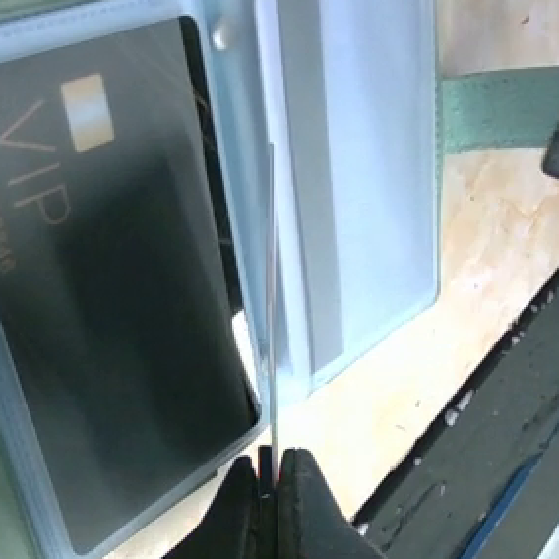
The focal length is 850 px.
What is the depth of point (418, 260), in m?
0.23
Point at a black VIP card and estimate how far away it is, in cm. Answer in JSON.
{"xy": [73, 123], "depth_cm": 13.5}
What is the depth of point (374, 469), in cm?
25.7
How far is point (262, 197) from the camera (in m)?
0.17
